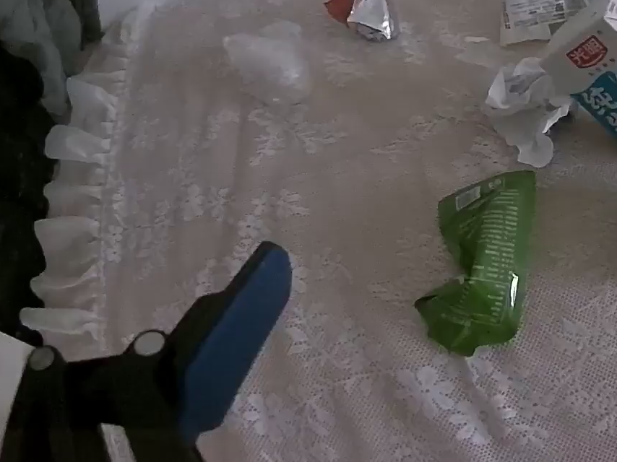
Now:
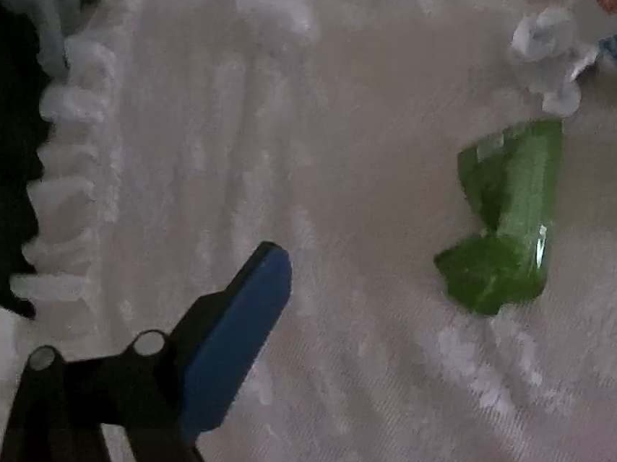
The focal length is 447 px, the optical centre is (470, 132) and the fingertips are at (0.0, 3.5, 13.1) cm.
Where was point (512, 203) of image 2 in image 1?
[486, 251]
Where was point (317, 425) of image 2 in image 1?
[308, 452]
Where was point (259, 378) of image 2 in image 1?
[255, 408]
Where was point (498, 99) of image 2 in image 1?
[477, 149]
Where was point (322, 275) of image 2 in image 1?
[312, 317]
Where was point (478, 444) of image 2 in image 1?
out of view
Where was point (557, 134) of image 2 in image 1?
[530, 186]
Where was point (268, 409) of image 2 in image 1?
[263, 438]
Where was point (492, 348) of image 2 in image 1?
[469, 385]
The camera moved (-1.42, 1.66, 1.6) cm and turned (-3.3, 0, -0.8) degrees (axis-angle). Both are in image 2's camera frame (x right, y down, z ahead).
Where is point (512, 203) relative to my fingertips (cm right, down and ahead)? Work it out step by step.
Same point in image 1: (486, 251)
Lens distortion: small
Corrected for the turn = (486, 251) rotated by (3.3, 0, 0.8) degrees = (484, 224)
Parallax in x = 484 - 512 = -28 px
Pixels from centre = 484 - 470 = 14 px
Depth = (focal length × move right - pixels from centre × move ahead) / parallax = (447 × (-1.42) - 14 × 1.6) / (-28) = (-634.74 - 22.4) / (-28) = -657.14 / (-28) = 23.5 cm
Right of the camera = (x - centre x) × depth / focal length = (512 - 470) × 23.5 / 447 = 2.2 cm
Down from the camera = (y - centre y) × depth / focal length = (203 - 132) × 23.5 / 447 = 3.7 cm
From the fingertips = (right, down, depth) - fingertips = (2.2, 3.7, 23.5) - (0.0, 3.5, 13.1) = (2.2, 0.2, 10.4) cm
Would the fingertips close on that exact spot? no
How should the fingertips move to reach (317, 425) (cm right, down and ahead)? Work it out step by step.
Same point in image 1: (308, 452)
Lens distortion: too large to triangulate
Depth ≈ 19.1 cm
Right of the camera ≈ -8.2 cm
Down from the camera ≈ 15.7 cm
From the fingertips = (right, down, depth) - fingertips = (-8.2, 15.7, 19.1) - (0.0, 3.5, 13.1) = (-8.2, 12.2, 6.0) cm
Would the fingertips close on that exact spot? no
